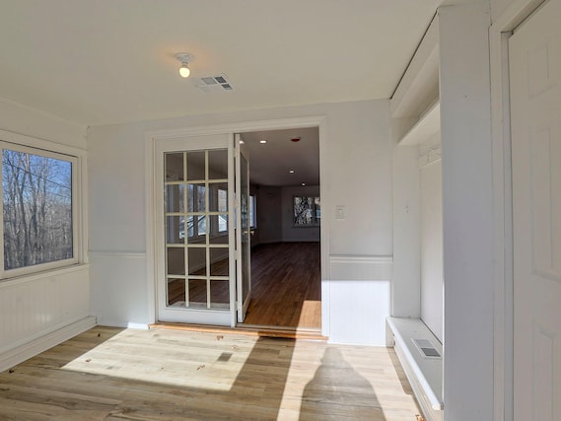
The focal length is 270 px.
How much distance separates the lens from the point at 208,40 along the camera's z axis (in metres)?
1.66

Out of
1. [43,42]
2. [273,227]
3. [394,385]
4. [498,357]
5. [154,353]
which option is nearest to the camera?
[498,357]

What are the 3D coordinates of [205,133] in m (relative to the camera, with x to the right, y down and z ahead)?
(-0.84, -0.86, 2.99)

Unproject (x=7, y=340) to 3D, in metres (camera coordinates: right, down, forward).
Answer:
(-2.48, 1.18, 2.38)

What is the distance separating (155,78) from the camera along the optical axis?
2.12 meters

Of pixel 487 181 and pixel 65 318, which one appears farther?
pixel 65 318

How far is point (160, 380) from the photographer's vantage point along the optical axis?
213cm

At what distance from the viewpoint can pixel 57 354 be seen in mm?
2551

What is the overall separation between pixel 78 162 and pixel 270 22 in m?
2.93

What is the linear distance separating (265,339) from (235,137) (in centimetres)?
220

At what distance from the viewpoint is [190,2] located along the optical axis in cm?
135

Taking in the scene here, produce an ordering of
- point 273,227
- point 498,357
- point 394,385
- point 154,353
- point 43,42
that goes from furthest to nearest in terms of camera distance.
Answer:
1. point 273,227
2. point 154,353
3. point 394,385
4. point 43,42
5. point 498,357

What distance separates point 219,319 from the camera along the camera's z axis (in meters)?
3.04

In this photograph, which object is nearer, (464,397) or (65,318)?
(464,397)

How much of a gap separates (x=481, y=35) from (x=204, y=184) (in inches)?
102

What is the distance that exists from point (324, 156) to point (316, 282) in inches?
114

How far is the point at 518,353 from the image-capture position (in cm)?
124

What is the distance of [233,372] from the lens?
223 cm

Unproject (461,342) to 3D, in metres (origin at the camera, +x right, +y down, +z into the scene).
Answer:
(0.93, 0.68, 1.39)

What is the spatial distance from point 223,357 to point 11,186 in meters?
2.61

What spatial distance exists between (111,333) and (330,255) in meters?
2.60

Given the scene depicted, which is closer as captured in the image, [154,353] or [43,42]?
[43,42]

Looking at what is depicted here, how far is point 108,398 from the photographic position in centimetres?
192
